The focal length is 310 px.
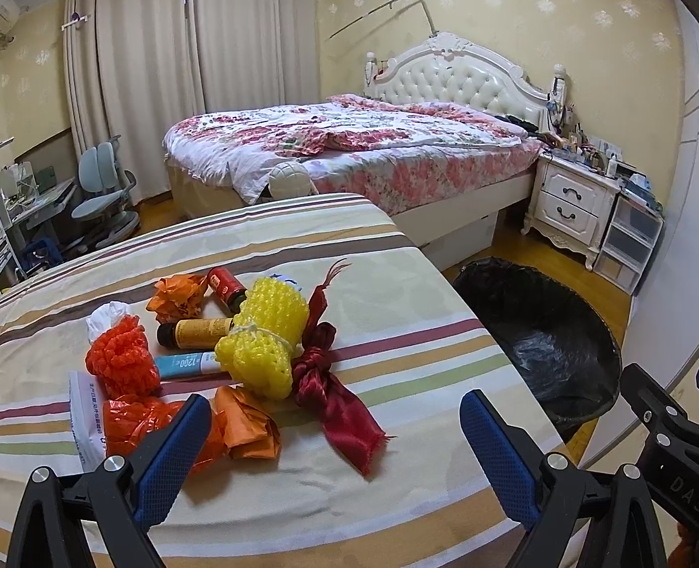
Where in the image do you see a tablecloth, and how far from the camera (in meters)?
[331, 502], 0.133 meters

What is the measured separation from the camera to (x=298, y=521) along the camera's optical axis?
4.86 inches

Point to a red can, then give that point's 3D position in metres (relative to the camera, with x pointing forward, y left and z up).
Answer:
(226, 287), at (0.251, 0.105, -0.001)

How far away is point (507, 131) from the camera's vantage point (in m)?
1.368

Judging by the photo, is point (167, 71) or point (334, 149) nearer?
point (334, 149)

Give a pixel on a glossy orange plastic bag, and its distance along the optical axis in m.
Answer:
(139, 424), 0.129 m

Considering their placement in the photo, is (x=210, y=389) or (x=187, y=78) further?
(x=187, y=78)

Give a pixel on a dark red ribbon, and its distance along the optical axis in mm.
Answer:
(331, 391), 183 mm

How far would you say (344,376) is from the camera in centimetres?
20.3

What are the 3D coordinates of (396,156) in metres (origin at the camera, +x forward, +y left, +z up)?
(0.846, -0.139, 0.374)

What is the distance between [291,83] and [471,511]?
11.349 ft

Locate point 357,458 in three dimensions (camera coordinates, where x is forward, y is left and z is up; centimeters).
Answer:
(14.7, -0.5, -9.4)

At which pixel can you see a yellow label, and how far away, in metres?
(197, 333), 0.208 metres

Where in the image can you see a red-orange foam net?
[122,359]

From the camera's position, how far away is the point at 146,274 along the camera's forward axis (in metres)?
0.313

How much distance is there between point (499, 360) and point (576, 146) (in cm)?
206.9

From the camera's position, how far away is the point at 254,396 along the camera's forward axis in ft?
0.564

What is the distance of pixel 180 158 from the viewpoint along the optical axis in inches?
46.01

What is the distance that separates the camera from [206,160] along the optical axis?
92.5 centimetres

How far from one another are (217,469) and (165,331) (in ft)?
0.387

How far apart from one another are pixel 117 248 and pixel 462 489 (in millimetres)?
522

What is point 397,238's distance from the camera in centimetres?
36.3

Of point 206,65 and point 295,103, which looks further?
point 295,103
